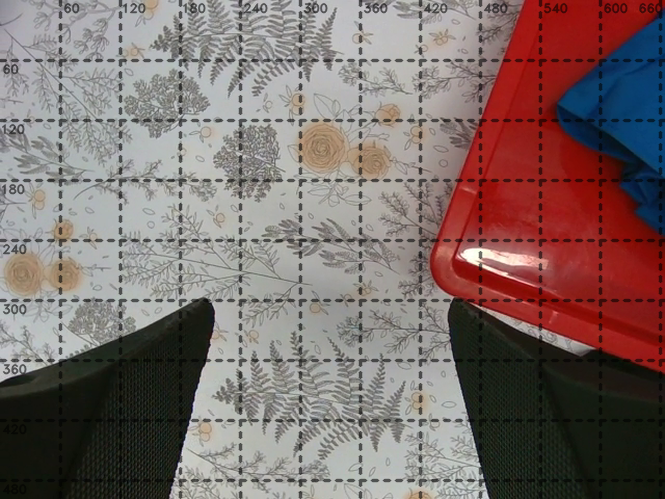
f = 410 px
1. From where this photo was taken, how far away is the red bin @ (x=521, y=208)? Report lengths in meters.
Estimated at 0.302 meters.
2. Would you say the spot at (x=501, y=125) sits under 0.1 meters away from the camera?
No
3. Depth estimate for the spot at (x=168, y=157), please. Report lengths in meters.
It's about 0.341 meters away.
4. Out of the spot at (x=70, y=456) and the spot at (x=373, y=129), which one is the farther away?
The spot at (x=373, y=129), I'd say.
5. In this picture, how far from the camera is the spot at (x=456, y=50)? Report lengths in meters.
About 0.310 meters from the camera.
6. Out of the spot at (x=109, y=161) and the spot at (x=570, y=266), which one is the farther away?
The spot at (x=109, y=161) is deeper.
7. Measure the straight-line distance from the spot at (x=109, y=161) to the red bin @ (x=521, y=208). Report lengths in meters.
Around 0.338 meters, point to point.
